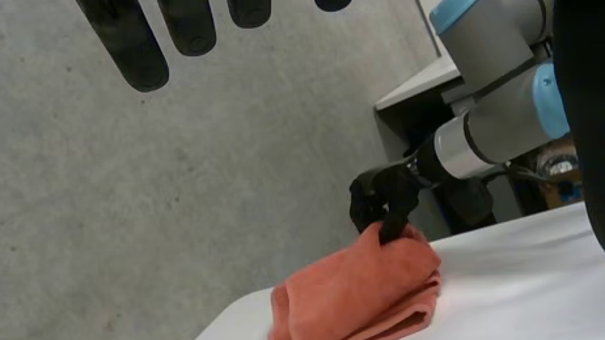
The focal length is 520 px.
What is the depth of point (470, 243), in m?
0.69
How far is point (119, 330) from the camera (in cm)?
73.5
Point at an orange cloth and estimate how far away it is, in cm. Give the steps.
Location: (368, 296)
Endpoints: (273, 326), (438, 260)
Apparent size = √((438 − 273)² + (326 − 260)²) = 178 px
Physical size ≈ 20.9 cm
Distance from the camera = focal length × physical size ÷ apparent size = 520 × 20.9 ÷ 178 = 61.1 cm
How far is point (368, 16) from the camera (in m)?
1.96
